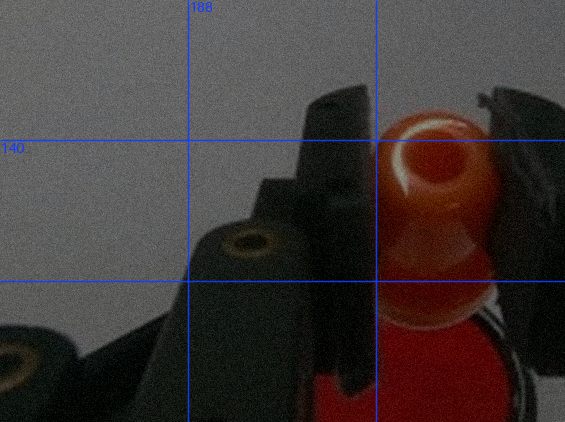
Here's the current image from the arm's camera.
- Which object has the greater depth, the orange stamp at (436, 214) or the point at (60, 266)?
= point at (60, 266)
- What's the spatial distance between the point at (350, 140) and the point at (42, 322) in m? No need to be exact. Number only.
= 0.14
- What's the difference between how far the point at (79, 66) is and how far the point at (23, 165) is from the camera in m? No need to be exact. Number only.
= 0.04
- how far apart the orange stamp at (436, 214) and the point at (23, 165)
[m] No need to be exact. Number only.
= 0.18
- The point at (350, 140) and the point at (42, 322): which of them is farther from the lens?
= point at (42, 322)
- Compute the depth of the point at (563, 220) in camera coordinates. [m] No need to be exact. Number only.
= 0.07
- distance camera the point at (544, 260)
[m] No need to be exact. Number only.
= 0.08
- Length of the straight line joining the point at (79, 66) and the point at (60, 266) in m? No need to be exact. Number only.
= 0.10
